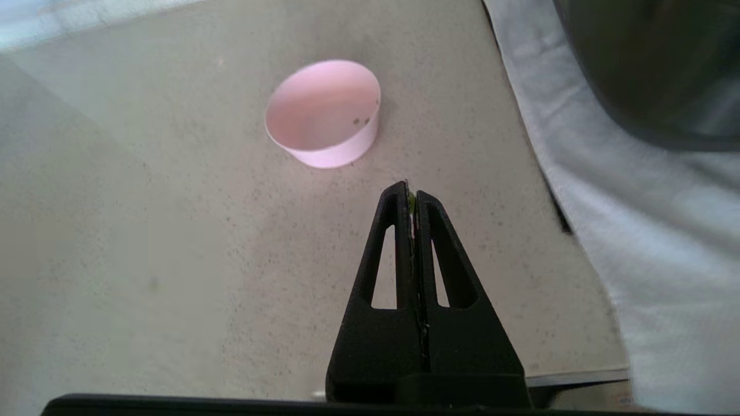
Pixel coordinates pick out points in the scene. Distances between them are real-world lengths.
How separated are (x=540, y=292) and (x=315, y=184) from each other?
0.743 feet

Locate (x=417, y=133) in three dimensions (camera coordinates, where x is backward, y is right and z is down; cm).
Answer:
(-38.3, 4.7, -8.1)

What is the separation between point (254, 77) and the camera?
1.585 feet

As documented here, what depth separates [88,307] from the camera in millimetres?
372

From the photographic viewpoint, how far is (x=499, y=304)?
0.938 ft

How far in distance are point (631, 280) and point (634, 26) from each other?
17.2 centimetres

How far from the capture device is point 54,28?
0.64 m

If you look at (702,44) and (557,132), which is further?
(557,132)

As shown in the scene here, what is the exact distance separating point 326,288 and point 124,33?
0.58 meters

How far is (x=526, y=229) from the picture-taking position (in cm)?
30.9

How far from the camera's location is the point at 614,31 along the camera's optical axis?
0.830 feet

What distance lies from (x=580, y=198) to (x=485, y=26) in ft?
0.80

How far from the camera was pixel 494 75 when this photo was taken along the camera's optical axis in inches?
15.67

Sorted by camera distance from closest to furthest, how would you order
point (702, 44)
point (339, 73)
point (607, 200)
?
point (702, 44) < point (607, 200) < point (339, 73)

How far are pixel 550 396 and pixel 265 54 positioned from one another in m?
0.50

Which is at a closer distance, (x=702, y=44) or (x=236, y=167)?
(x=702, y=44)

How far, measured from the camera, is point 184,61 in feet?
1.74

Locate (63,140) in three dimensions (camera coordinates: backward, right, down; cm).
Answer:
(-50.5, -41.8, -9.8)

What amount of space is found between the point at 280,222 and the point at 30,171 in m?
0.39

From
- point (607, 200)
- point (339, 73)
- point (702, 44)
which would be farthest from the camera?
point (339, 73)

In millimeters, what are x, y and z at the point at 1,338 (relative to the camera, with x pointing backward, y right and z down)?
(-379, -376, 128)

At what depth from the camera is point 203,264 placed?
1.193 feet
